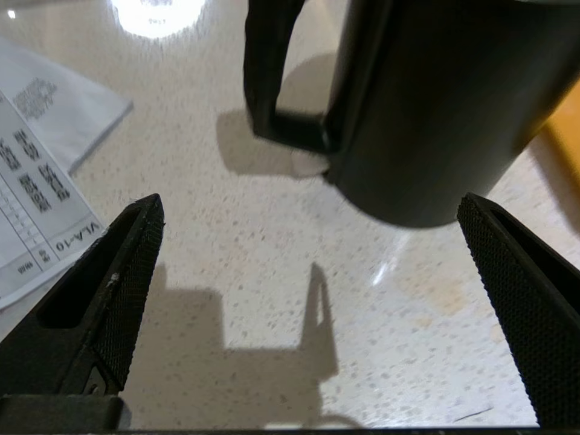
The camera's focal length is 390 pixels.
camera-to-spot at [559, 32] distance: 14.6 centimetres
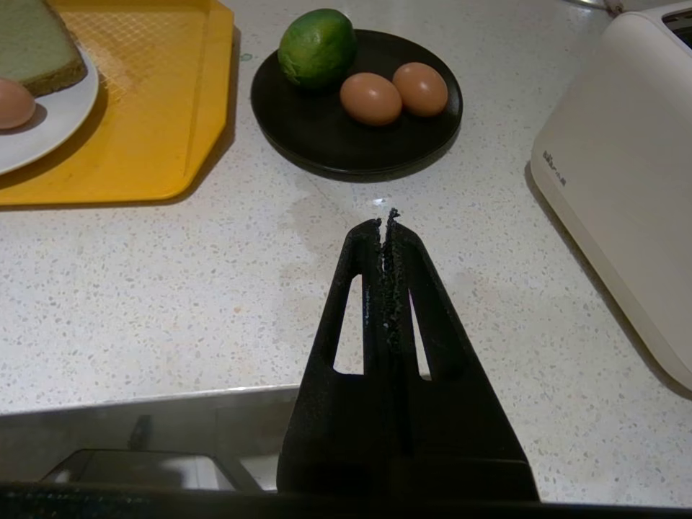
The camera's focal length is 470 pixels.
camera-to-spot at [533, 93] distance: 49.2 centimetres
